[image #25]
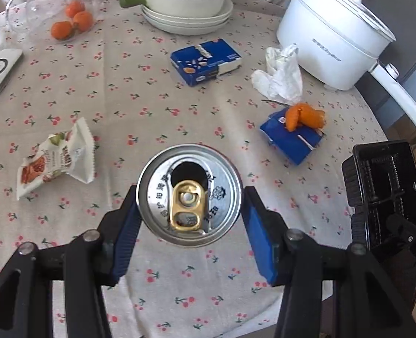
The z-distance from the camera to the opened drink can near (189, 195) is 10.2cm.
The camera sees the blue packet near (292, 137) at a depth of 27.7cm.
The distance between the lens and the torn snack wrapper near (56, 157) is 20.5cm.
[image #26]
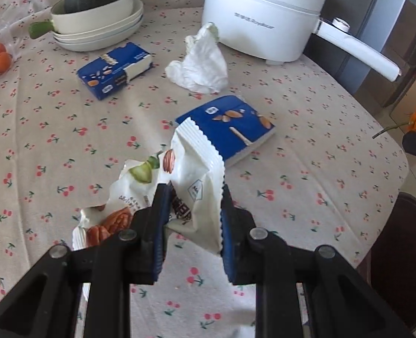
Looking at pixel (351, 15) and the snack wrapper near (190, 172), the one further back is pixel (351, 15).
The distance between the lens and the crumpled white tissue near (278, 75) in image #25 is 27.3cm.
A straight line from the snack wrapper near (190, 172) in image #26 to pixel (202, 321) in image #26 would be 12.8cm long.
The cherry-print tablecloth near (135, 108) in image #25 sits 26.5cm from the camera.
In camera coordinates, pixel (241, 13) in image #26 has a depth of 29.0cm.
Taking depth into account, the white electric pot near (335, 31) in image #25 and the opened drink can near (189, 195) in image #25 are 37.9cm apart.
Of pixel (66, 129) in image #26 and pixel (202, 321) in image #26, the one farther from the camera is pixel (66, 129) in image #26.
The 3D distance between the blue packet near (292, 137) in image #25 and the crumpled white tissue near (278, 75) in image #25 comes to 8.5cm.
